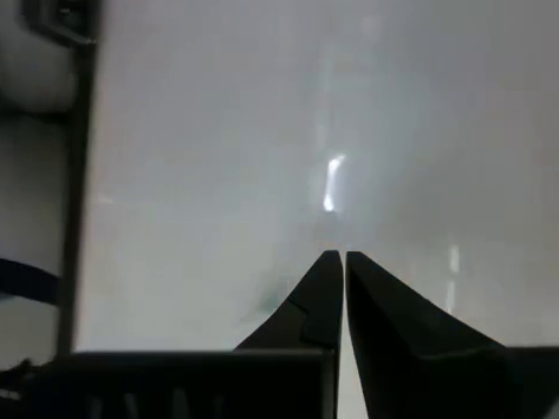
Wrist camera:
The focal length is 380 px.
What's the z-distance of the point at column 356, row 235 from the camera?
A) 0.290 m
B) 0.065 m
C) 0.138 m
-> A) 0.290 m
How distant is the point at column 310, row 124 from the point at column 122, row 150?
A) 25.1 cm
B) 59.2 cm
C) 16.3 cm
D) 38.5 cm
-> C) 16.3 cm
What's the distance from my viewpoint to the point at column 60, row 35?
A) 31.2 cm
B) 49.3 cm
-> A) 31.2 cm
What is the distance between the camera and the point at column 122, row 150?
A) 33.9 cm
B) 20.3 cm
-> A) 33.9 cm
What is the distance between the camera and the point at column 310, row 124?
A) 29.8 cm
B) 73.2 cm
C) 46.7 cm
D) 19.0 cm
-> A) 29.8 cm
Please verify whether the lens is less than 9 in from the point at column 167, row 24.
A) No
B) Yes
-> A) No
